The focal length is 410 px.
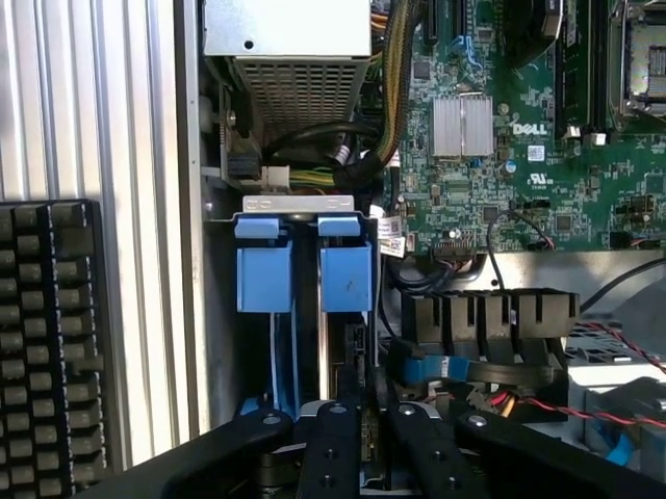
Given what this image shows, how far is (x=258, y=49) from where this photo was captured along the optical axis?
15.2 centimetres

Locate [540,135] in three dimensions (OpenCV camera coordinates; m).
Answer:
(0.159, -0.090, 0.309)

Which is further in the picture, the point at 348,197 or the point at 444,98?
the point at 444,98

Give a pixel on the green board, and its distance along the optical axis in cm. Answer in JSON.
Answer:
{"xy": [520, 155], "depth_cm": 30.9}

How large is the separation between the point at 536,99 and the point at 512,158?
4.8 centimetres

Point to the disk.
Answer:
(354,372)

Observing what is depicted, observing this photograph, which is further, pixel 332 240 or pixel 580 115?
pixel 580 115

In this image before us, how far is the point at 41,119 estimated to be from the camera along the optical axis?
0.312m

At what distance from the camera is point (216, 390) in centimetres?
16.6

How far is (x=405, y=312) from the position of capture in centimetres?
25.3

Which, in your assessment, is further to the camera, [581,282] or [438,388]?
[581,282]

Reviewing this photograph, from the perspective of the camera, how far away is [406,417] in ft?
0.338

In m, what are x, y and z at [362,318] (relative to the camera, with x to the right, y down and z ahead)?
(0.013, 0.028, 0.177)

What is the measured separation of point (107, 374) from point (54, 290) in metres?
0.074

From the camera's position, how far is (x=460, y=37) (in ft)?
0.938

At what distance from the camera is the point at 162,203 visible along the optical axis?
321 mm

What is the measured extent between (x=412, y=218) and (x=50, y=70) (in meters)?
0.300

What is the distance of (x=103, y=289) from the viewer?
309 millimetres

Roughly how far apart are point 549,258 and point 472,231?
2.85 inches
